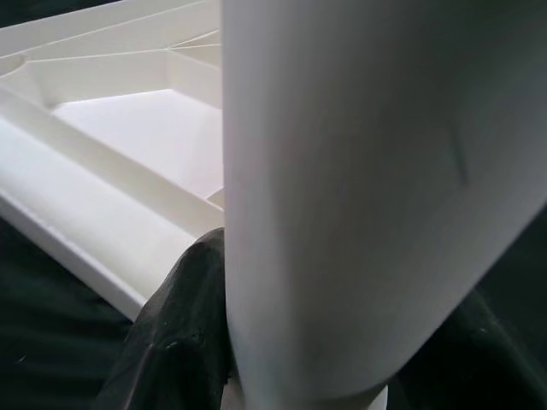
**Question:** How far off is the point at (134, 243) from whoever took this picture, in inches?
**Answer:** 5.6

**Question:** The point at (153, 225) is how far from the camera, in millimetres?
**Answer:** 150

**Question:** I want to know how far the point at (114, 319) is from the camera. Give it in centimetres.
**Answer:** 13.4

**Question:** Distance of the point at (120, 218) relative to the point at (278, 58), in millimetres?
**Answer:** 127

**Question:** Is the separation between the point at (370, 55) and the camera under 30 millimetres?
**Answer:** Nope.

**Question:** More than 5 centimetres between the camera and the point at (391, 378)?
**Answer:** Yep.

